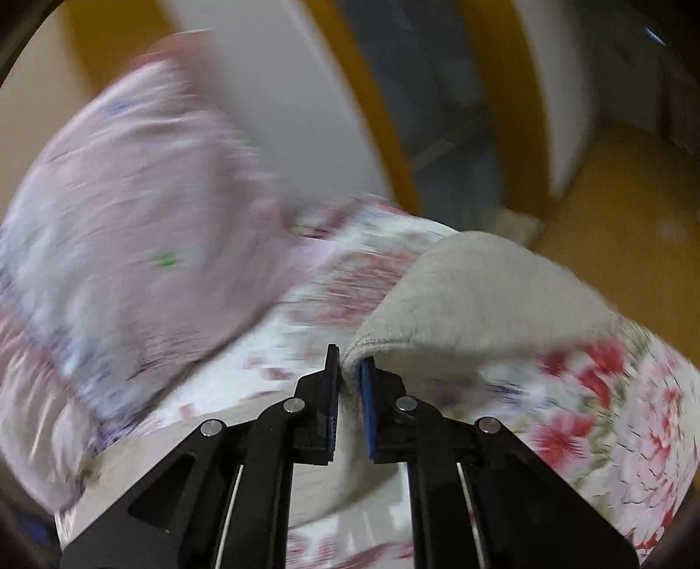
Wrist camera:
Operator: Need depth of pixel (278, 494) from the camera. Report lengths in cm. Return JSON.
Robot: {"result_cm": 4.6}
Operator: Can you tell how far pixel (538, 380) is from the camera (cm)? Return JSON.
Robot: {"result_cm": 13.7}
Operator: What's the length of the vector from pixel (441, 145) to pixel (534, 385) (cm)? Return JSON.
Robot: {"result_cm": 99.2}
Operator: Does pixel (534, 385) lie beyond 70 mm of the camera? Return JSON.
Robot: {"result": true}
